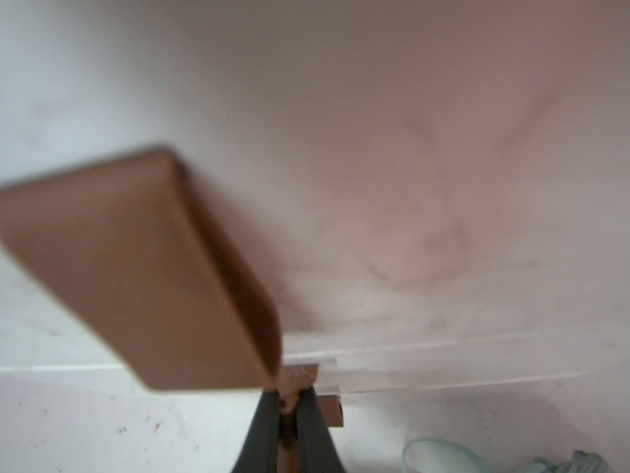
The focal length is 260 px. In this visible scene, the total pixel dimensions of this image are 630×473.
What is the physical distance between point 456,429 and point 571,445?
6.1 cm

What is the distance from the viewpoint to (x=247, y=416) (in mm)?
198

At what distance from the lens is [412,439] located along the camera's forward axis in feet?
0.584

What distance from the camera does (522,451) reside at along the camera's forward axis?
0.566 feet

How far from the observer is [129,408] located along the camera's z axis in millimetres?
211

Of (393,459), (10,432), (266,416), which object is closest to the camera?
(266,416)

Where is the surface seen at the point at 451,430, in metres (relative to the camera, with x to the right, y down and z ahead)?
(0.085, 0.115, 0.178)

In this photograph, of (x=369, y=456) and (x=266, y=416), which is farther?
(x=369, y=456)

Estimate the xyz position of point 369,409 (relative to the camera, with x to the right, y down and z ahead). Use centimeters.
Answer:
(3.6, 11.2, 18.9)

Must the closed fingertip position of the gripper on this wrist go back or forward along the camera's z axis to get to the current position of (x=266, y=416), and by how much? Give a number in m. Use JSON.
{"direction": "back", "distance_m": 0.024}

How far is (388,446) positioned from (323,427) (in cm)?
14.4

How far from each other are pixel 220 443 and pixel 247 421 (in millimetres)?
24

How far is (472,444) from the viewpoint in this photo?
174 mm

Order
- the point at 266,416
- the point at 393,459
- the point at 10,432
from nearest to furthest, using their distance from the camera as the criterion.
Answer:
the point at 266,416
the point at 393,459
the point at 10,432

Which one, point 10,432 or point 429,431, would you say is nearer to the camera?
point 429,431

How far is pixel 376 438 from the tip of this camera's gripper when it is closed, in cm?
12.5

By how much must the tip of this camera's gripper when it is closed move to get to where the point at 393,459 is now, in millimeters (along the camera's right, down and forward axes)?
(59, 82, 81)

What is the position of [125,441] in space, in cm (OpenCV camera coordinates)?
(-15.3, 15.4, 19.9)

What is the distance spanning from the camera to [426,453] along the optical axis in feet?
0.563

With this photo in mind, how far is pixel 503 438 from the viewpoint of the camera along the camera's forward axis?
6.90 inches

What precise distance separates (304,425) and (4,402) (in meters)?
0.355

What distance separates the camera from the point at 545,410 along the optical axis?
18.2 cm

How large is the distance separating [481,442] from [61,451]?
318 millimetres

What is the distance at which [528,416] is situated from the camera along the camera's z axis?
0.181 metres

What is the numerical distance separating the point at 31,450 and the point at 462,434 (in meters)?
0.342

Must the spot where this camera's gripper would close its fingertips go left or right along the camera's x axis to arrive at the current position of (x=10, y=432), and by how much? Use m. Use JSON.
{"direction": "left", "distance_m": 0.269}

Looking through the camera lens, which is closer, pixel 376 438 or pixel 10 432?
pixel 376 438
